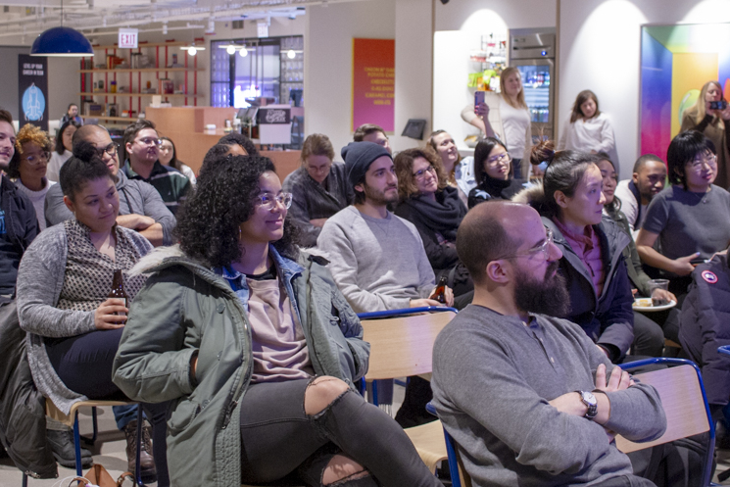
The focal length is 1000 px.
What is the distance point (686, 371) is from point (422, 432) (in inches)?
35.1

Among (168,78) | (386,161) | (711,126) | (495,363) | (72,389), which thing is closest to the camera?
(495,363)

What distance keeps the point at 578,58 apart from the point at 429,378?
8.00 meters

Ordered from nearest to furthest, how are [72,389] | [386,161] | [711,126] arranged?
[72,389], [386,161], [711,126]

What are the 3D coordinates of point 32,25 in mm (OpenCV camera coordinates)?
(-7269, -4765, 21877)

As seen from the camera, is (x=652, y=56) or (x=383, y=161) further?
(x=652, y=56)

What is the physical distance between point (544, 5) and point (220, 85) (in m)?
11.7

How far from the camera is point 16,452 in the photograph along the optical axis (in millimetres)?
3654

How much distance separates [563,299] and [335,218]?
1.94 metres

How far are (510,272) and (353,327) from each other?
801 millimetres

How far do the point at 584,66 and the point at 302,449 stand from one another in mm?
9183

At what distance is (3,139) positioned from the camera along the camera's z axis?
449 centimetres

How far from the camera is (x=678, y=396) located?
2.80 metres

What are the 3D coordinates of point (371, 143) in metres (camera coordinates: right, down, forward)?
(0.03, -0.45, 4.44)

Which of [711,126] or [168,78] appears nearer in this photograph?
[711,126]

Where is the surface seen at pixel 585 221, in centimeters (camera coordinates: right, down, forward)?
(83, -8, 372)

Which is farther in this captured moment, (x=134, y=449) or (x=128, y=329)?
(x=134, y=449)

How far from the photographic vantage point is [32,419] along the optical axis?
3.60 m

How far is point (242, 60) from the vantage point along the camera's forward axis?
839 inches

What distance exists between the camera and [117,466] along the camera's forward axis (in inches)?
174

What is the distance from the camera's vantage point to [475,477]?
233 centimetres

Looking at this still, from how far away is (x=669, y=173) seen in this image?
16.7 feet

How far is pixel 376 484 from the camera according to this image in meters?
2.61
